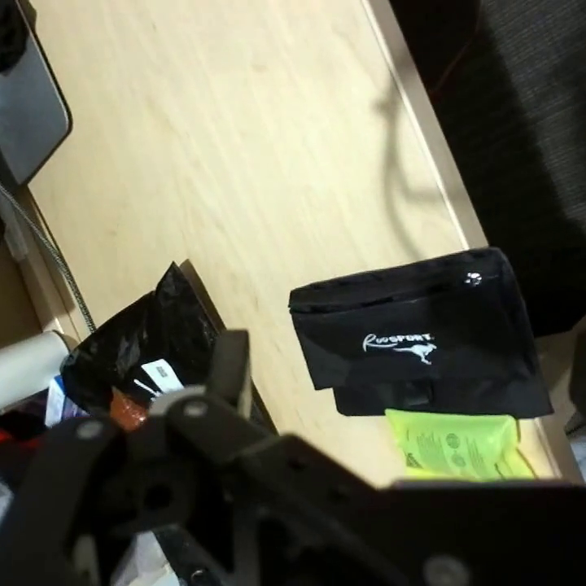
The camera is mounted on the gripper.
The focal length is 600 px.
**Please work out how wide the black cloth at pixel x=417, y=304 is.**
10.0 centimeters

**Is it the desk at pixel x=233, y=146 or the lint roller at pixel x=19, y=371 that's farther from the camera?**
The lint roller

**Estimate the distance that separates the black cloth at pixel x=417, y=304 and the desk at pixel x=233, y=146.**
20.1 centimeters

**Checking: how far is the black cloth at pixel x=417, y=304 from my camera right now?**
35.6 centimeters

